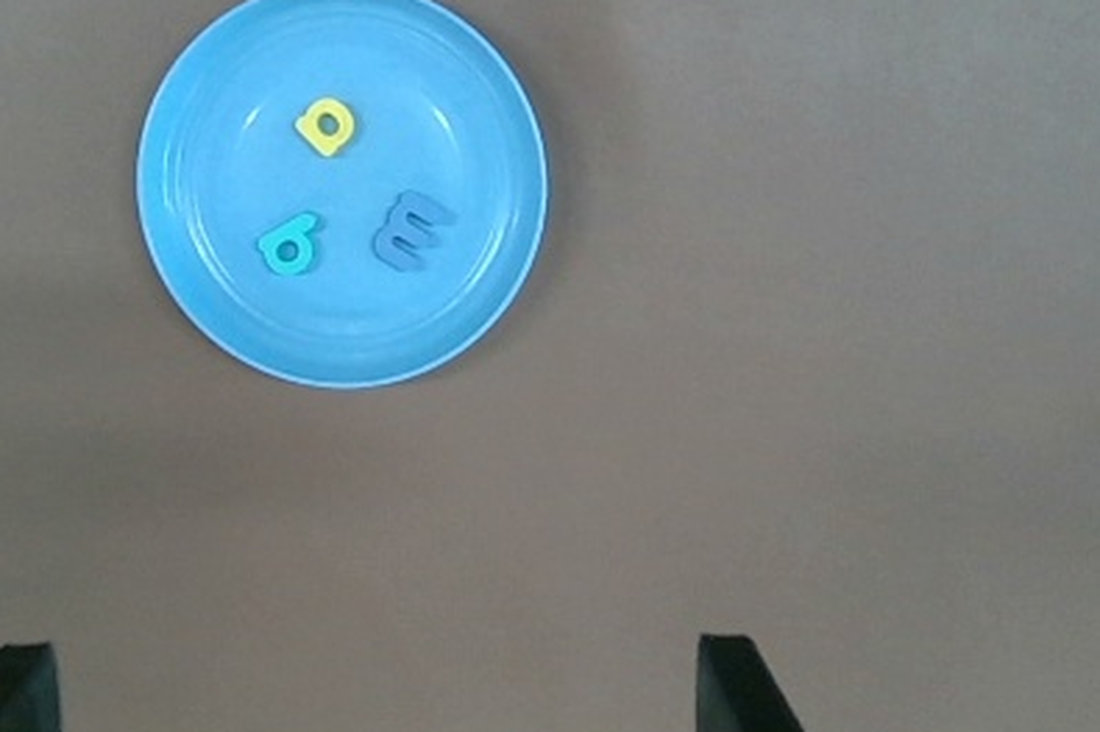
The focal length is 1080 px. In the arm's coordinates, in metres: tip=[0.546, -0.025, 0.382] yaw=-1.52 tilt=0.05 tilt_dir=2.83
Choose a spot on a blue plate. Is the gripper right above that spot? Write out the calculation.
Blue plate: pixel (341, 148)
Where the gripper would land: (445, 272)
Error right in the image ≈ -0.051 m
Error up in the image ≈ 0.063 m
Image right, in the arm's axes = (cos(yaw), sin(yaw)) = (cos(-1.52), sin(-1.52)) = (0.051, -0.999)
Image up, in the arm's axes = (-sin(yaw), cos(yaw)) = (0.999, 0.051)
Move = error right * image right + error up * image up = -0.051 * (0.051, -0.999) + 0.063 * (0.999, 0.051) = (0.060, 0.054) m
Goal = tip + move = (0.546, -0.025) + (0.060, 0.054) = (0.606, 0.029) m
Distance to move = sqrt(0.060^2 + 0.054^2) = 0.081 m
Lined up (within 0.02 m)? 0.081 >= 0.02, so no
